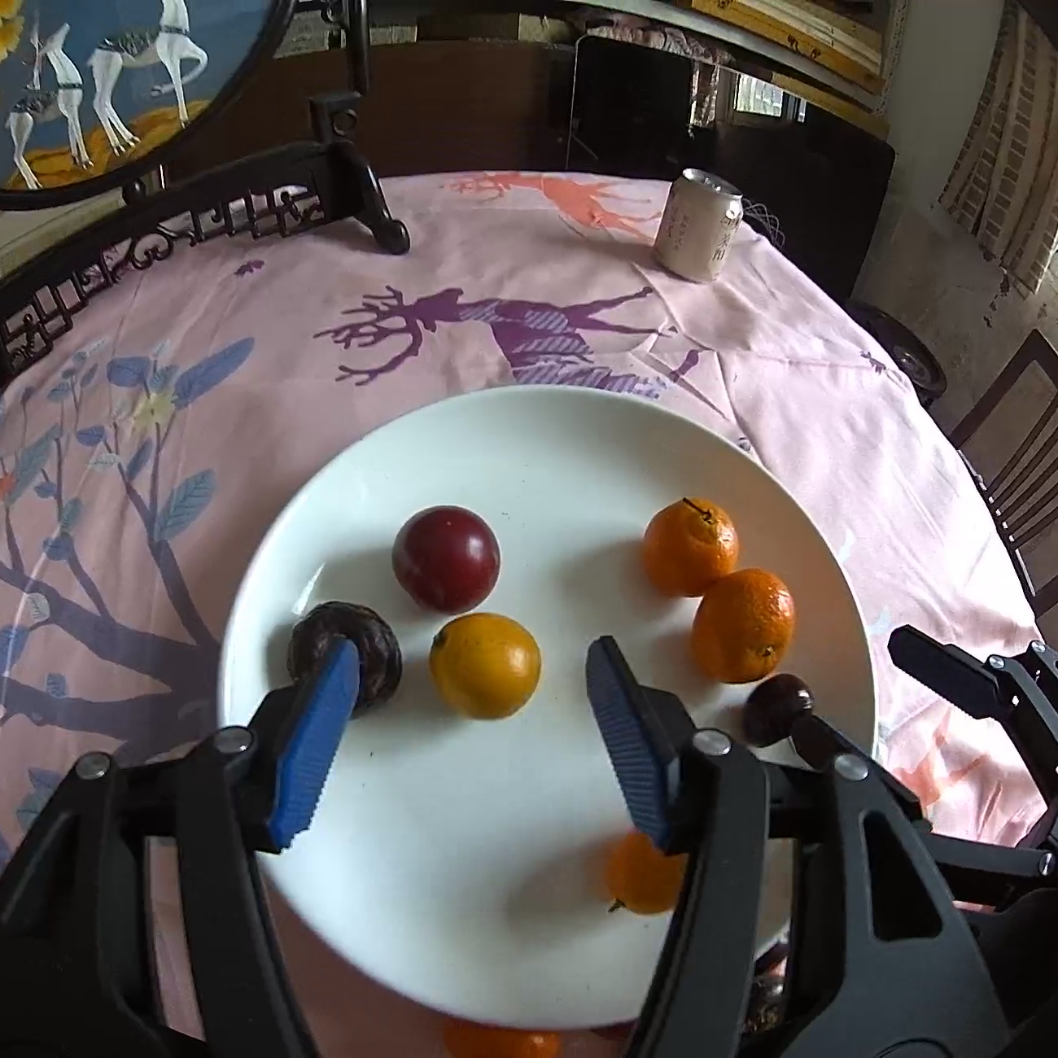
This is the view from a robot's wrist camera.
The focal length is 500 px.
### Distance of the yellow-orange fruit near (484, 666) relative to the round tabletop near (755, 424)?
Around 0.230 m.

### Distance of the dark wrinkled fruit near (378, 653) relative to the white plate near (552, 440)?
Around 0.123 m.

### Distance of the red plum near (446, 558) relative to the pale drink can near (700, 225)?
Around 0.347 m.

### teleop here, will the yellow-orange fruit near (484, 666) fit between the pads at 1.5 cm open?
No.

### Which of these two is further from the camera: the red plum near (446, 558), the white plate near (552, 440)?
The white plate.

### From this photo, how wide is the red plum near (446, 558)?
Around 0.039 m.

